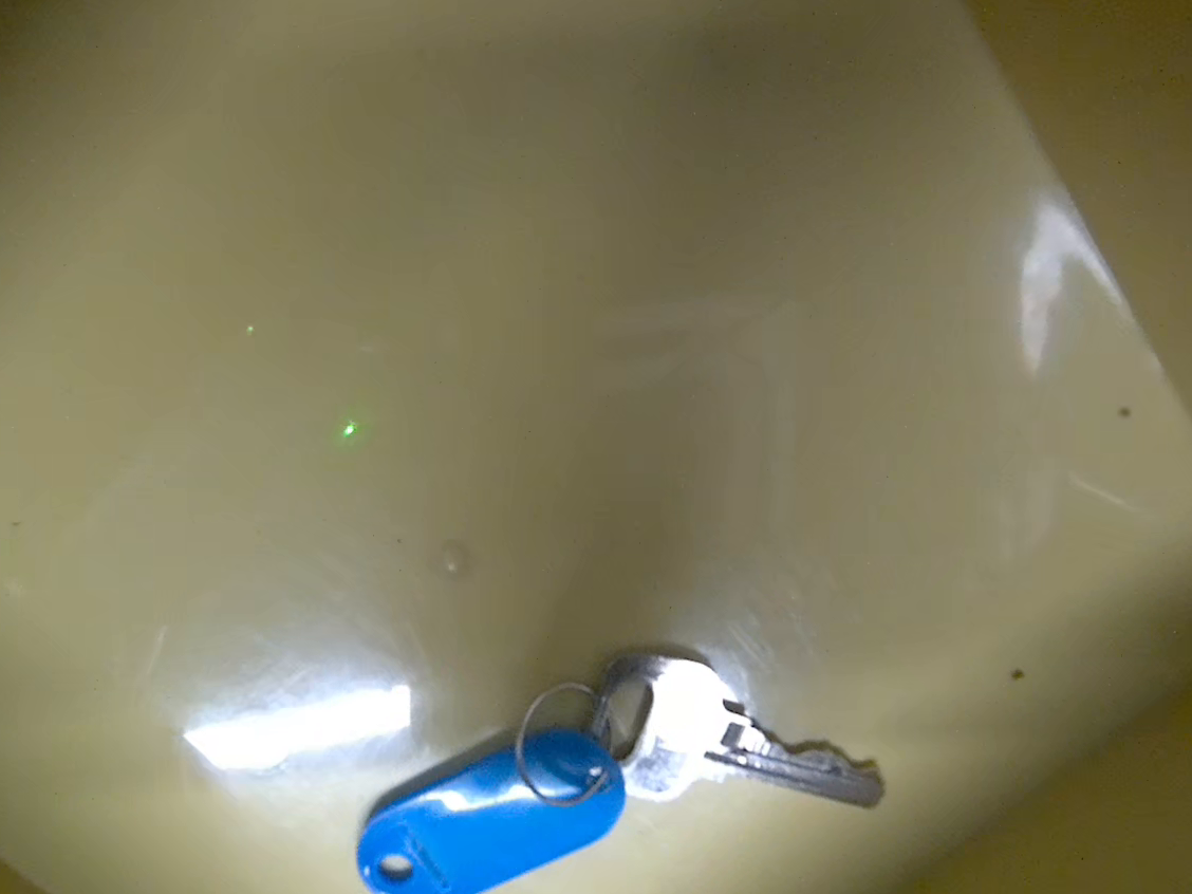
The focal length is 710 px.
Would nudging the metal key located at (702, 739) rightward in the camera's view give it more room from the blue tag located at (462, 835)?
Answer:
Yes.
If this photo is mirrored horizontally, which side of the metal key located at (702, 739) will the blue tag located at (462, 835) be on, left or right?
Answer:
Right.
